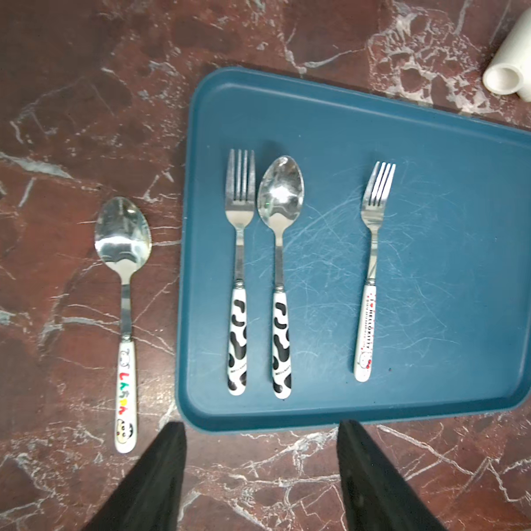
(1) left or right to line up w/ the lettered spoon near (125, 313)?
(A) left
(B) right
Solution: (A)
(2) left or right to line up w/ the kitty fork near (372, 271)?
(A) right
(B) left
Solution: (A)
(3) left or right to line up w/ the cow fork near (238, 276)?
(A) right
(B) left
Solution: (B)
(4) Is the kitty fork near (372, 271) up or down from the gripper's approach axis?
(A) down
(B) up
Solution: (A)
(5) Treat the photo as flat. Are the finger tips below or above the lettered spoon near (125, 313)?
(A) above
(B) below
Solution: (B)
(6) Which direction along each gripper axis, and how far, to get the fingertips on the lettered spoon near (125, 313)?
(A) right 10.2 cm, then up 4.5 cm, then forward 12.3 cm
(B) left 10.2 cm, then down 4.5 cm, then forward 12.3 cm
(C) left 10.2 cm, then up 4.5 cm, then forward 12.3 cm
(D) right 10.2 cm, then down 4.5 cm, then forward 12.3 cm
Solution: (B)
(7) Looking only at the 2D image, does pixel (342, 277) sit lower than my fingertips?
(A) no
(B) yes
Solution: (A)
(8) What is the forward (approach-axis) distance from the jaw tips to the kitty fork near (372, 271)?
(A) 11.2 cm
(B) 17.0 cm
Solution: (B)
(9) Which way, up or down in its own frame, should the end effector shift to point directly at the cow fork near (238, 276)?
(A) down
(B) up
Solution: (A)
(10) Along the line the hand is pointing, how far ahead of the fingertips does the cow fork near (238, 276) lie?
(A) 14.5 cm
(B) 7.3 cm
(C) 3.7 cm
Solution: (A)
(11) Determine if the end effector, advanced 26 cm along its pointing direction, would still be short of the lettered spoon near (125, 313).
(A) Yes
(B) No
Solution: (B)
